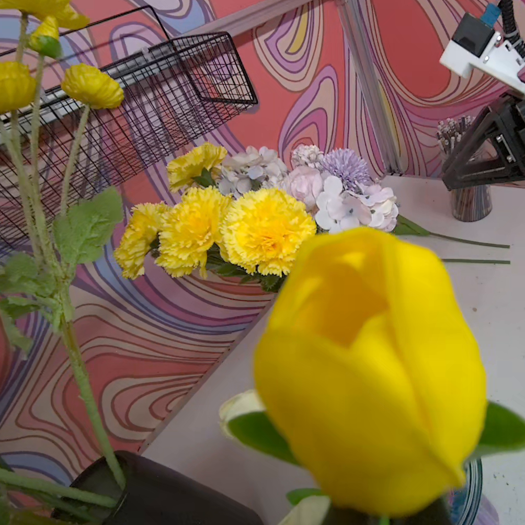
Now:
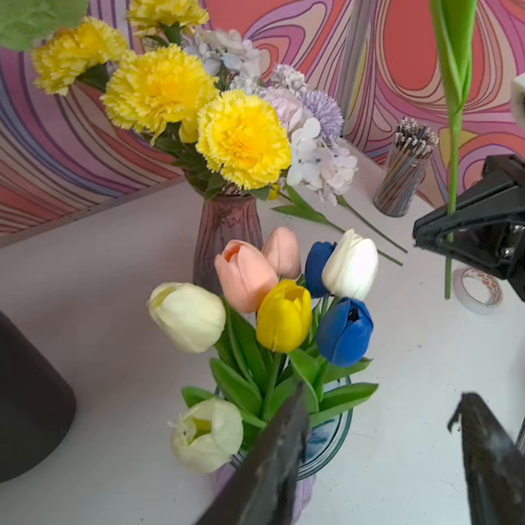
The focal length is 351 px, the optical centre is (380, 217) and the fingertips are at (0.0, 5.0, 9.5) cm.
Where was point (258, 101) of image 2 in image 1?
[266, 192]
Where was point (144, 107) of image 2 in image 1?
[183, 251]
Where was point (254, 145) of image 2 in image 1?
[275, 231]
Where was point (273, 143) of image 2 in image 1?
[290, 220]
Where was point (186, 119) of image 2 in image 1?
[217, 242]
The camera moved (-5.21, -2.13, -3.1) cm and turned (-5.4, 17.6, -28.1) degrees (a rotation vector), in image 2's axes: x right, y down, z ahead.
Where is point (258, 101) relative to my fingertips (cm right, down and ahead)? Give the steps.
Same point in image 1: (266, 192)
Lens distortion: small
Without the rotation = (266, 192) rotated by (5.4, -17.6, 28.1) degrees = (171, 64)
Parallax in x = 171 − 258 = -87 px
Pixels from centre = 171 − 380 = -209 px
Depth = (focal length × move right − pixels from centre × move ahead) / parallax = (351 × (-5.21) − (-209) × (-3.1)) / (-87) = (-1828.71 − 647.9) / (-87) = -2476.61 / (-87) = 28.5 cm
Right of the camera ≈ -9.9 cm
Down from the camera ≈ -8.8 cm
From the fingertips = (right, down, depth) − fingertips = (-9.9, -8.8, 28.5) − (0.0, 5.0, 9.5) = (-9.9, -13.8, 19.0) cm
Between the fingers? no
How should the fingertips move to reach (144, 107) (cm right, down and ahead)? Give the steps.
Same point in image 1: (183, 251)
Lens distortion: small
Without the rotation = (183, 251) rotated by (5.4, -17.6, 28.1) degrees = (26, 68)
Parallax in x = 26 − 144 = -118 px
Pixels from centre = 26 − 380 = -354 px
Depth = (focal length × move right − pixels from centre × move ahead) / parallax = (351 × (-5.21) − (-354) × (-3.1)) / (-118) = (-1828.71 − 1097.4) / (-118) = -2926.11 / (-118) = 24.8 cm
Right of the camera ≈ -16.7 cm
Down from the camera ≈ -7.3 cm
From the fingertips = (right, down, depth) − fingertips = (-16.7, -7.3, 24.8) − (0.0, 5.0, 9.5) = (-16.7, -12.3, 15.3) cm
Between the fingers? no
